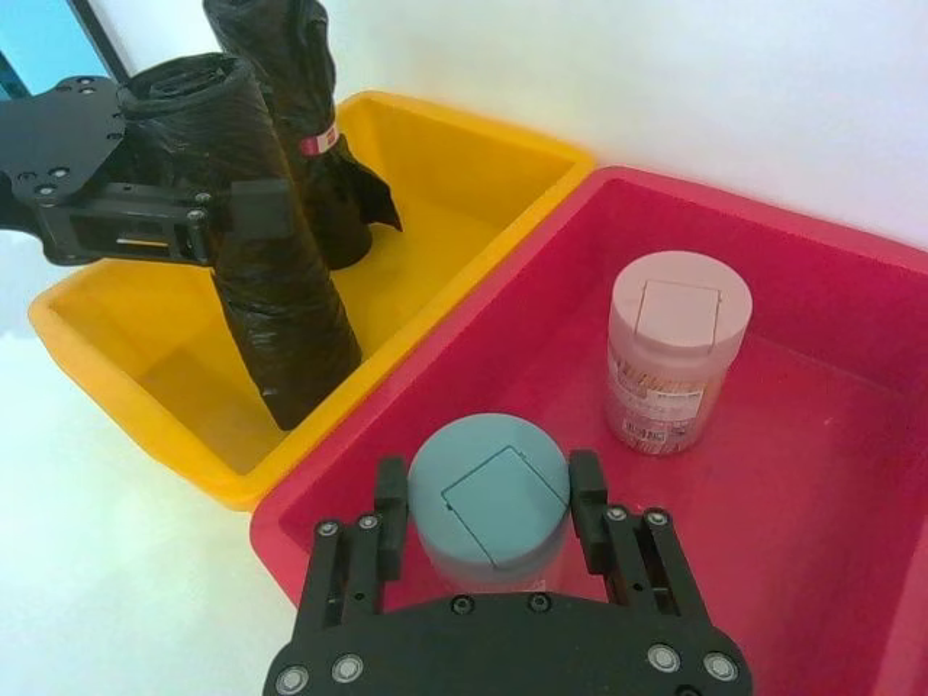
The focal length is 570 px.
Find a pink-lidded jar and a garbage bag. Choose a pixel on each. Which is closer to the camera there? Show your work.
Pink-lidded jar: pixel (682, 305), depth: about 20.7 cm
Garbage bag: pixel (197, 122), depth: about 18.6 cm
Depths: 18.6 < 20.7
Closer: garbage bag
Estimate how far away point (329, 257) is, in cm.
35.4
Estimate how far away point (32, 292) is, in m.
0.39
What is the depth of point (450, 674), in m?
0.09
